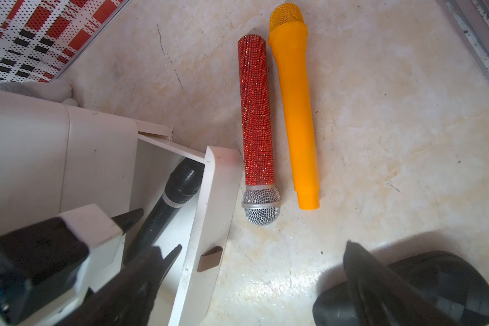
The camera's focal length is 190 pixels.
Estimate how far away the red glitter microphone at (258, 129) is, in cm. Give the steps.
Physical size ≈ 23.2 cm
Edges: (257, 35), (261, 225)
Apparent size = sqrt((261 - 257)^2 + (225 - 35)^2) = 190 px
Depth = focal length * physical size / apparent size = 190 * 23.2 / 190 = 23.2 cm
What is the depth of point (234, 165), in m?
0.270
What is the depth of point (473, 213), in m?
0.189
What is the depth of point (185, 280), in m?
0.236
